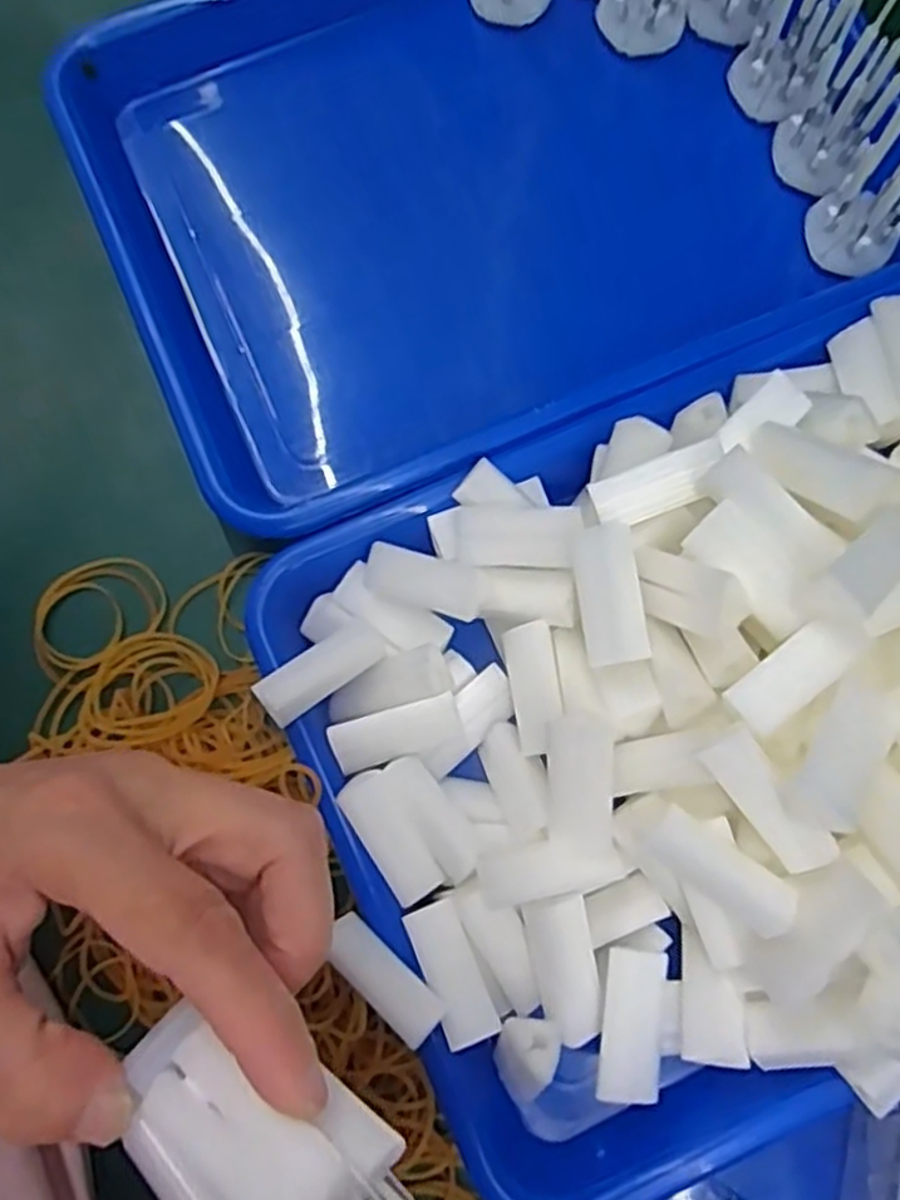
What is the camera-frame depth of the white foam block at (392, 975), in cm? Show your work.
Opposite edges: (333, 925), (433, 1032)
Physical size across the view ≈ 4.8 cm
Size in the image = √((433 − 333)² + (1032 − 925)²) = 146 px
Focal length ≈ 870 px
Distance = focal length × physical size ÷ size in the image = 870 × 4.8 ÷ 146 = 28.6 cm
